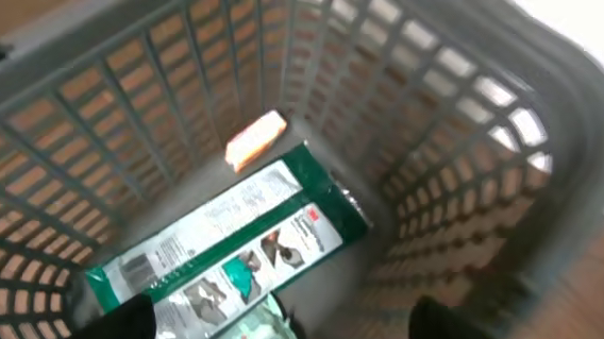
> Is the grey basket near x=448, y=138 currently to the left of your hand?
no
> left or right: which way does the grey basket near x=448, y=138 go to reach the green packet near x=224, y=250?
left
> To land on the green packet near x=224, y=250, should the grey basket near x=448, y=138 move up or down on screen?
down
